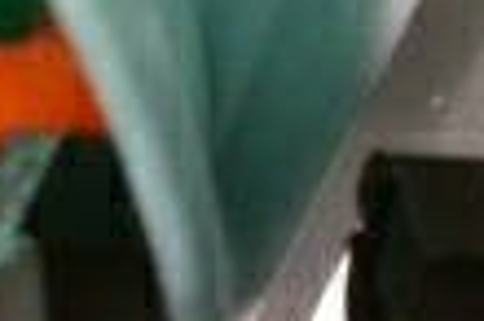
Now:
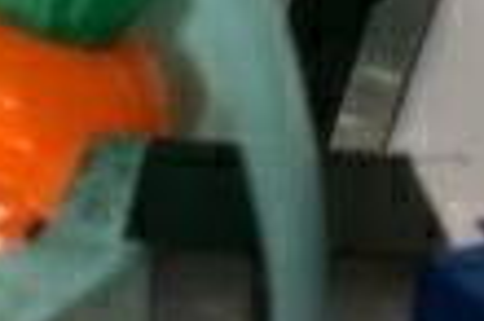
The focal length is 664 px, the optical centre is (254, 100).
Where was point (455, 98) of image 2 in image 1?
out of view
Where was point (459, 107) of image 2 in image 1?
out of view
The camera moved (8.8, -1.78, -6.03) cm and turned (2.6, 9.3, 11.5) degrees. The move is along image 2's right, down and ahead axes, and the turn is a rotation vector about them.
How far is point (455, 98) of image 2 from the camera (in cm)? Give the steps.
In image 1: out of view, so can't triangulate
Depth by eye ~ 18.5 cm
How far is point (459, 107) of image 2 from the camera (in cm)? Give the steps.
In image 1: out of view, so can't triangulate
Depth by eye ~ 18.5 cm
